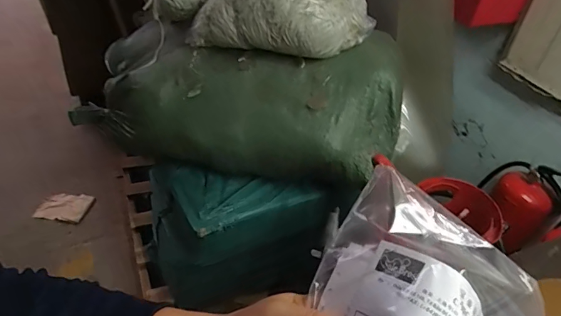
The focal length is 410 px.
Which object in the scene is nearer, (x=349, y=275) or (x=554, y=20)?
(x=349, y=275)

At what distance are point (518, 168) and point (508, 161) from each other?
0.219ft

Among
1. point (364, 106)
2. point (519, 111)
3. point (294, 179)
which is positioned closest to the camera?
point (364, 106)

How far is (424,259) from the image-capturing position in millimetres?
260

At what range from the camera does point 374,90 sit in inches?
39.23

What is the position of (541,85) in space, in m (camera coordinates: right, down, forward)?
(0.742, -0.205, 1.169)

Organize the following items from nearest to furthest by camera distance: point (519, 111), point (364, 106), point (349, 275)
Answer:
point (349, 275)
point (364, 106)
point (519, 111)

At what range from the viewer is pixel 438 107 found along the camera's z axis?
4.686 feet

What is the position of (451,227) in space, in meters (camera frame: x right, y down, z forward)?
(0.120, 0.049, 0.289)

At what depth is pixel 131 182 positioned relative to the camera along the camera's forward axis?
1662 millimetres

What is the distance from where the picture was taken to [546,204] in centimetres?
113.5

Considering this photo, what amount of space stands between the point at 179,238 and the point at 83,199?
0.599 m

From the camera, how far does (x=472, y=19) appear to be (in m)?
1.157

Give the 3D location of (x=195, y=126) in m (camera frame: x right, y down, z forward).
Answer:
(-0.222, -0.081, 1.076)

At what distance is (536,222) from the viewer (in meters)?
1.141

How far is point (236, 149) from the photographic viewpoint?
110.4 centimetres

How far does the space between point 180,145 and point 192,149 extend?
0.106 ft

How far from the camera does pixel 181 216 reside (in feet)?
3.801

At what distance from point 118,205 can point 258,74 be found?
943 millimetres

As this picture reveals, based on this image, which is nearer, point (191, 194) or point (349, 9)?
point (349, 9)

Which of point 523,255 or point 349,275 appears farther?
point 523,255

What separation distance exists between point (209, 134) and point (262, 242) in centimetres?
36.3

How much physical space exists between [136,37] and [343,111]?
66.8 cm
